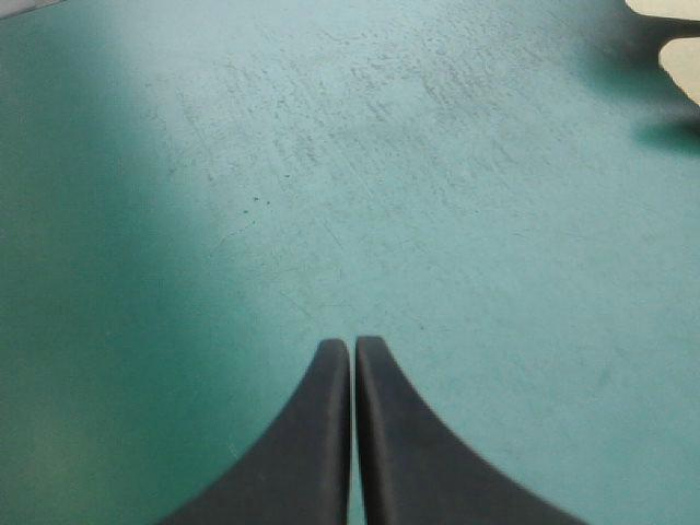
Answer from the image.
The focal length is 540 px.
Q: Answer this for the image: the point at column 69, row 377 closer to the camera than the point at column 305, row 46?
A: Yes
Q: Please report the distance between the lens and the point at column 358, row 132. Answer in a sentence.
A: From the lens, the point at column 358, row 132 is about 42.2 cm away.
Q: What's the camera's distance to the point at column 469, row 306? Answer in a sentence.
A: The range from the camera to the point at column 469, row 306 is 31.0 cm.
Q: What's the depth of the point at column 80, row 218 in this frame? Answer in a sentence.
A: The z-distance from the camera to the point at column 80, row 218 is 39.2 cm.
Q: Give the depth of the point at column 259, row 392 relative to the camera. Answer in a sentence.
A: The point at column 259, row 392 is at a depth of 29.0 cm.
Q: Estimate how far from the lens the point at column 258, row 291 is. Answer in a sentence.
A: The range from the camera to the point at column 258, row 291 is 33.3 cm.
